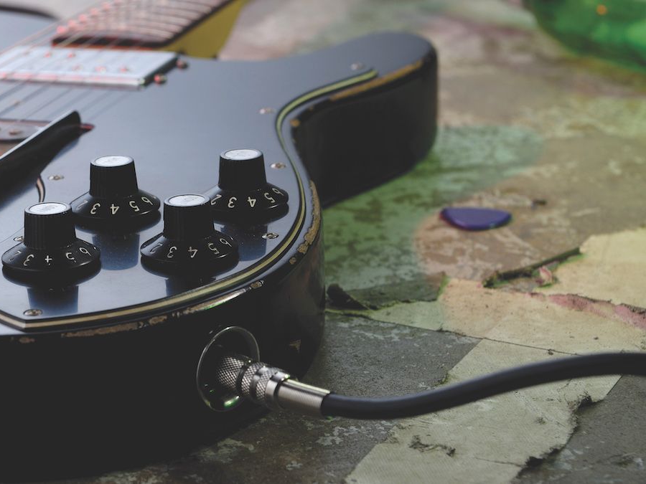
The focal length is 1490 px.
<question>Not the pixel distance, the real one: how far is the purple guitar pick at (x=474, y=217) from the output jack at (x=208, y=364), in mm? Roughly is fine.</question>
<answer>234 millimeters</answer>
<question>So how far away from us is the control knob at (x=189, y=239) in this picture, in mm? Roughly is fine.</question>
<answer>425 millimeters</answer>
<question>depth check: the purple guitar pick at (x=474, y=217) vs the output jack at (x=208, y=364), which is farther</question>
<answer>the purple guitar pick</answer>
